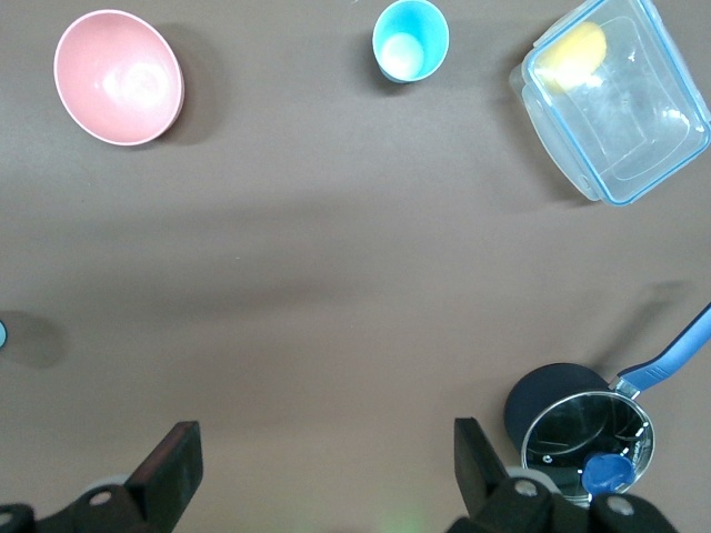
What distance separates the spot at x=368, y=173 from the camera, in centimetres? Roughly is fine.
About 54 centimetres

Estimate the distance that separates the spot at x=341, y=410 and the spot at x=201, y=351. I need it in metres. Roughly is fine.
About 0.22 metres

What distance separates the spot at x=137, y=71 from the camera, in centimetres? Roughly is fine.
About 50 centimetres

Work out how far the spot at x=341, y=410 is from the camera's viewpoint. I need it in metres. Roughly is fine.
About 0.63 metres

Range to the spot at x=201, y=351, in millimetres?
About 598 millimetres

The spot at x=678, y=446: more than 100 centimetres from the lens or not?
No

